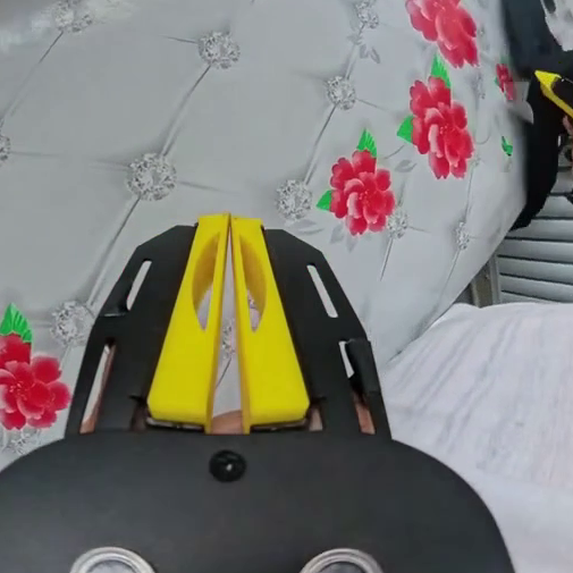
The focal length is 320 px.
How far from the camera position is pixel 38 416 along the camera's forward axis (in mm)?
208

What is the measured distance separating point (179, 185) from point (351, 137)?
0.544 ft

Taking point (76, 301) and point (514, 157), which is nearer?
point (76, 301)

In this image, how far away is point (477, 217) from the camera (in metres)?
0.395

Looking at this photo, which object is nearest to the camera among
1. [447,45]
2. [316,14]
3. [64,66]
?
[64,66]

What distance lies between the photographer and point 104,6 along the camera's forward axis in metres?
0.152

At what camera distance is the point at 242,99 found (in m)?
0.221

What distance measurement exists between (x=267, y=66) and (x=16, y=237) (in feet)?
0.800

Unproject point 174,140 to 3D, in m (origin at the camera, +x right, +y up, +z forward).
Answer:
(-0.082, 0.106, 0.207)

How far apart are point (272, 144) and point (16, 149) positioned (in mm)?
202

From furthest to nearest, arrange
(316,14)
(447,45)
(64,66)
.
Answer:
(447,45), (316,14), (64,66)

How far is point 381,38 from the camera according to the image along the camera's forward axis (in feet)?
0.876

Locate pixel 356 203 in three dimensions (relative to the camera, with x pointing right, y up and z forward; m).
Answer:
(0.068, 0.076, 0.291)

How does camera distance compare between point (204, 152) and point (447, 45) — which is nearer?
point (204, 152)

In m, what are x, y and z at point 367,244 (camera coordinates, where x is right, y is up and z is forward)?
(0.079, 0.039, 0.307)

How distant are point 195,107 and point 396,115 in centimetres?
21.2

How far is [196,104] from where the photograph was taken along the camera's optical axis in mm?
207

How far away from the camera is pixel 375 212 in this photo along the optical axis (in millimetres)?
304

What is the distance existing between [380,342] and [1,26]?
46.5 centimetres

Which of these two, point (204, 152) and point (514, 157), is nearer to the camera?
point (204, 152)

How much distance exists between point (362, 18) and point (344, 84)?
92 mm

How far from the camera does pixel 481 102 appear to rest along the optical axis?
363mm

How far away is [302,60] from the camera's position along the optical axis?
0.236 m
